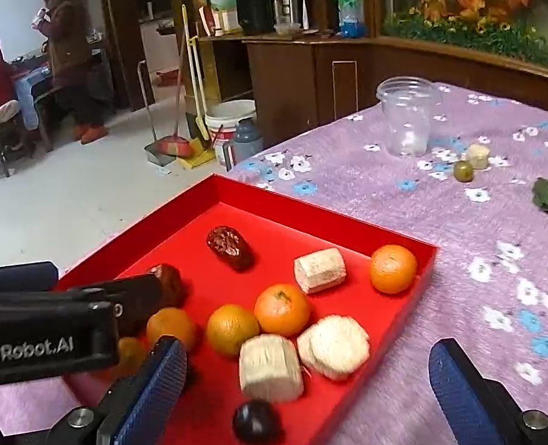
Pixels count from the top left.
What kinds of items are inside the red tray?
The red tray holds round orange fruits, wrinkled brown fruits, pale chunks and a dark round item.
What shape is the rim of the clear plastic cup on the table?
The rim of the clear plastic cup is round.
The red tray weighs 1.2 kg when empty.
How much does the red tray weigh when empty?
The red tray weighs 1.2 kg when empty.
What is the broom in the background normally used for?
A broom is normally used for sweeping floors.
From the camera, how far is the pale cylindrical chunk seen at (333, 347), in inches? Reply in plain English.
Roughly 7.6 inches.
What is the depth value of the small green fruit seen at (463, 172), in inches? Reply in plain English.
About 14.7 inches.
